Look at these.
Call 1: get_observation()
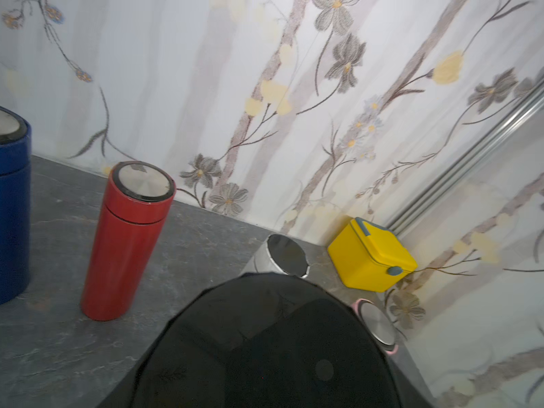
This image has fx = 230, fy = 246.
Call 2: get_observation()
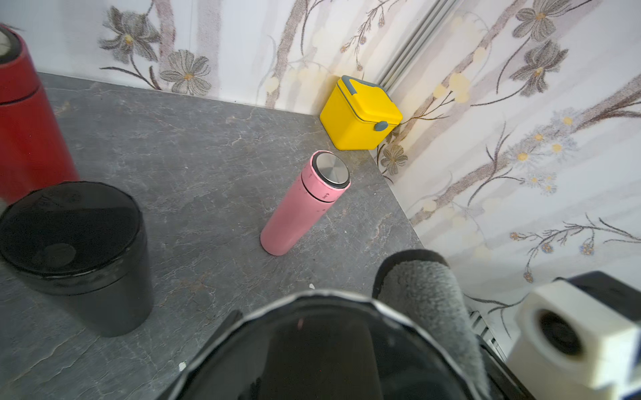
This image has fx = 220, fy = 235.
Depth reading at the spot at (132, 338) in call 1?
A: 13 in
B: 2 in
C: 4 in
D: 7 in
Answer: A
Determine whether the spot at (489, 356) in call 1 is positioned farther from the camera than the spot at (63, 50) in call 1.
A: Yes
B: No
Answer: A
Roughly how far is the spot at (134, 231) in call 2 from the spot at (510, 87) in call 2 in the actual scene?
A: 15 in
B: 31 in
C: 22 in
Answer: B
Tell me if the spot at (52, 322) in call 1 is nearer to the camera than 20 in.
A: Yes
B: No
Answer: A
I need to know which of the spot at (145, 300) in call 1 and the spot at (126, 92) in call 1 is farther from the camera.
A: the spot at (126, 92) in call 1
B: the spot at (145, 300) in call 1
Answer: A
